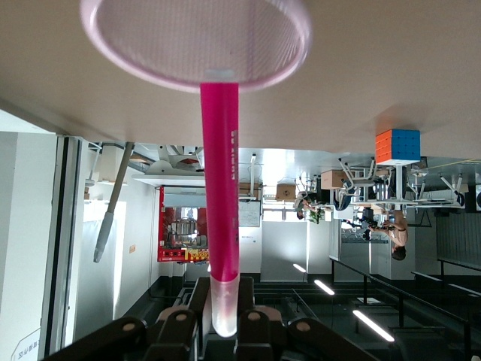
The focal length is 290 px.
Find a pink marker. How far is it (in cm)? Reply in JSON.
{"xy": [222, 189], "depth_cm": 11.4}
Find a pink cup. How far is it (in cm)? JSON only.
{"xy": [194, 41], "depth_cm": 12.2}
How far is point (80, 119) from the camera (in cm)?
55.1
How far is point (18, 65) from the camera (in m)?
0.347
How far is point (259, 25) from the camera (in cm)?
12.7
